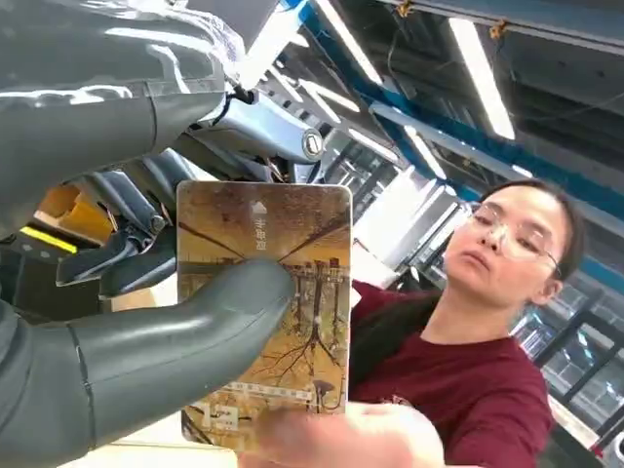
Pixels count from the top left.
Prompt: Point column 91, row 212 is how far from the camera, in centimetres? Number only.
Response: 65.6

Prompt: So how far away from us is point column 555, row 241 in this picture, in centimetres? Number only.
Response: 62.5

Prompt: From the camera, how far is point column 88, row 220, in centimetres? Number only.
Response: 65.3

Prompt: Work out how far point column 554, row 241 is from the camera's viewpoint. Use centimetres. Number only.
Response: 62.5

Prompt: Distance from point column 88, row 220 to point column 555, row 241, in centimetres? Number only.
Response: 71.7

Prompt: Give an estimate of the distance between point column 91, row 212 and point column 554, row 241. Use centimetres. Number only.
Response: 71.2

